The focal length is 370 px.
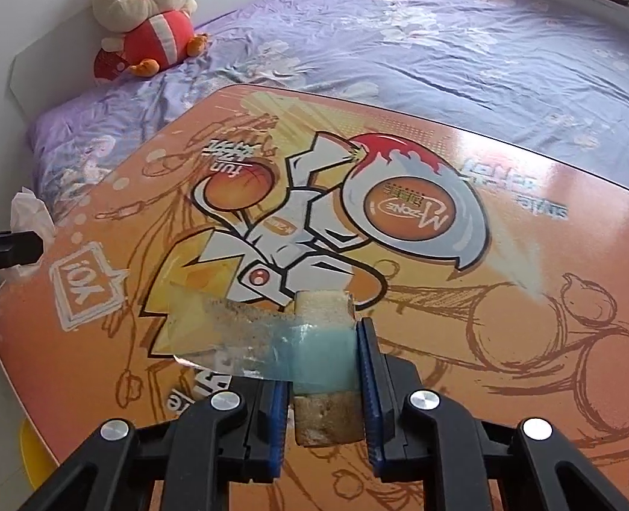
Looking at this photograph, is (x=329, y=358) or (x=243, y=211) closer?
(x=329, y=358)

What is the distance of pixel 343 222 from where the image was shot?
243 mm

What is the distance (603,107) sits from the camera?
0.673 m

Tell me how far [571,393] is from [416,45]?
104.6 cm

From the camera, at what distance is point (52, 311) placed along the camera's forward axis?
23.0cm

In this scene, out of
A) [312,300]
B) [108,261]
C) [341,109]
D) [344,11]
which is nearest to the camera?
[312,300]

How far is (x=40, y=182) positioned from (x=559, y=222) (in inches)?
42.68

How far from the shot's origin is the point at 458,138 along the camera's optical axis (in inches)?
11.16

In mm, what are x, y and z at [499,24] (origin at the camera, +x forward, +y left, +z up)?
(978, -636, 793)

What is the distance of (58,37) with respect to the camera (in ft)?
2.881

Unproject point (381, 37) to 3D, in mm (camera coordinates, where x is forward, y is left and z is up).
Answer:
(979, -202, 667)

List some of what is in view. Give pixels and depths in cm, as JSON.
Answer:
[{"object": "tan sponge-like block", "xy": [323, 420], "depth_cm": 9.8}]

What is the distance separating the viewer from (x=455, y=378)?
0.552ft

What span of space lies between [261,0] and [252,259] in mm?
1519

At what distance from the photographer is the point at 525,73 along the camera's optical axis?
2.566 ft

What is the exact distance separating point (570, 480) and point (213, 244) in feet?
0.776

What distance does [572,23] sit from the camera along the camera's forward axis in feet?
3.077

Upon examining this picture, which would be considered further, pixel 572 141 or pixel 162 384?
pixel 572 141
